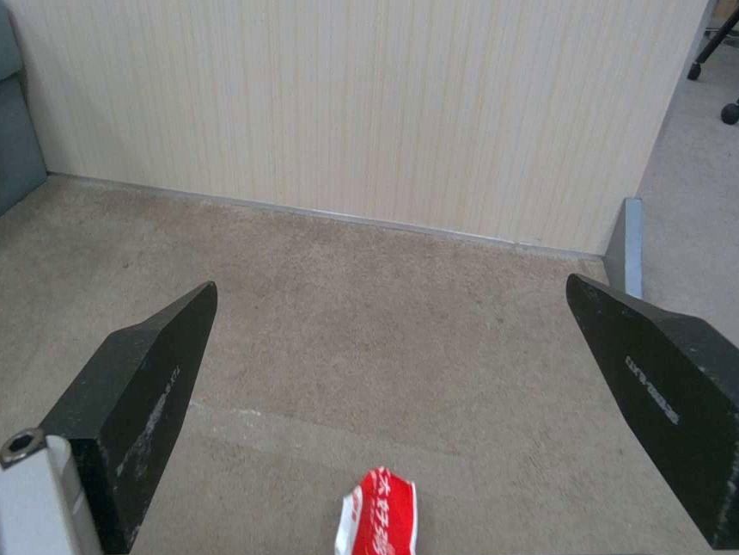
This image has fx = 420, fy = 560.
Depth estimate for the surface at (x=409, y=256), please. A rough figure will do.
I'd estimate 32 inches.
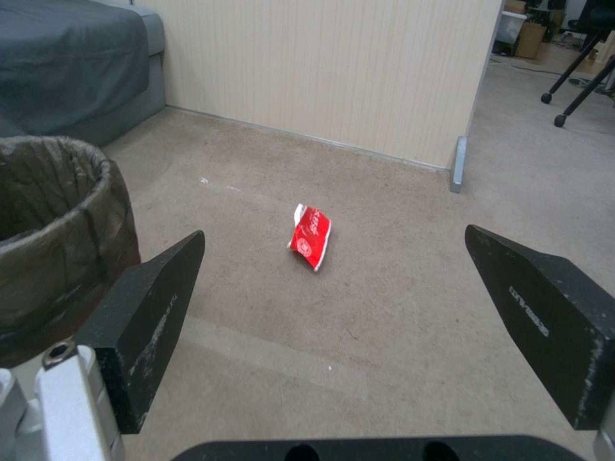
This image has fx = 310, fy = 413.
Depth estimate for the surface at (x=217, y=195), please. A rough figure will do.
I'd estimate 36 inches.
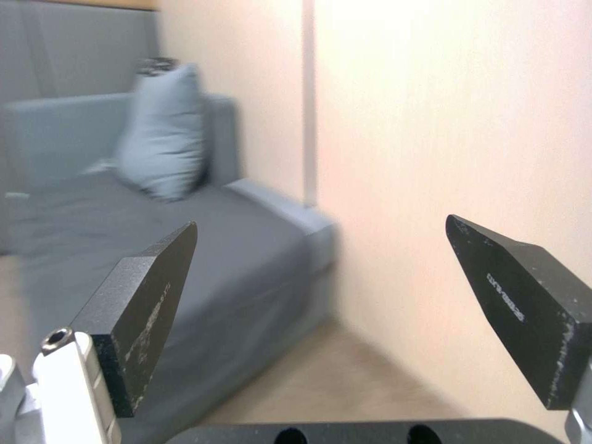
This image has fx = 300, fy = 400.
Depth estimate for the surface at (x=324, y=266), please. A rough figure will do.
I'd estimate 36 inches.
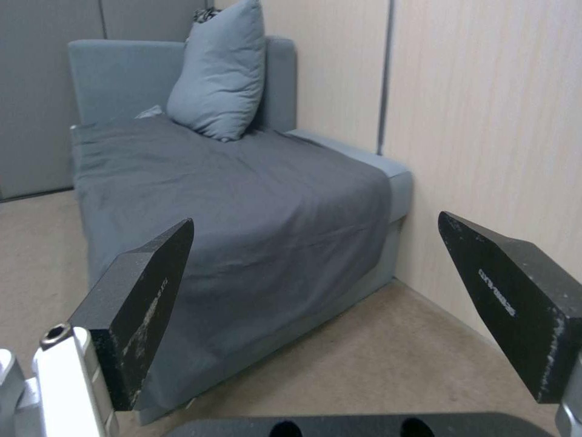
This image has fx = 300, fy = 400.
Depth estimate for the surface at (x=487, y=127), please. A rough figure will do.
I'd estimate 26 inches.
